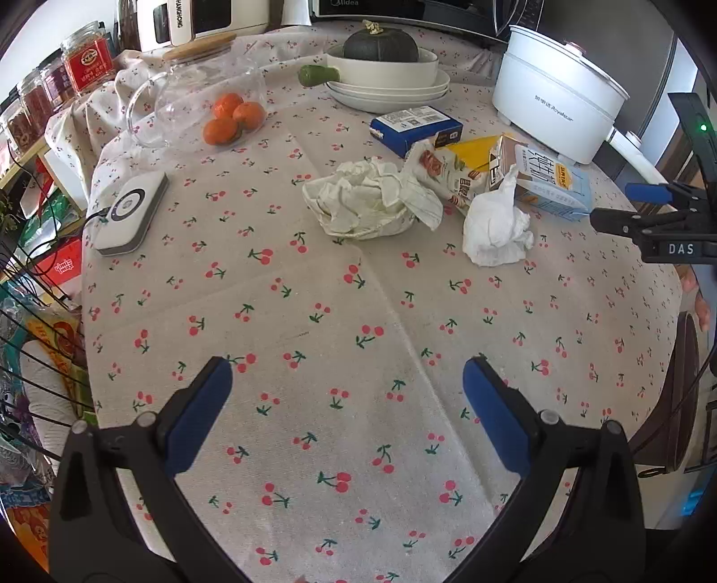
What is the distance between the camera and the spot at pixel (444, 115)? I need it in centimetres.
26.2 centimeters
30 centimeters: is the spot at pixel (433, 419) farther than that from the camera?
No
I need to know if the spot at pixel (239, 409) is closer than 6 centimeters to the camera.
No
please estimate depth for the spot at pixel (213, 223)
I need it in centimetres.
20.1 centimeters
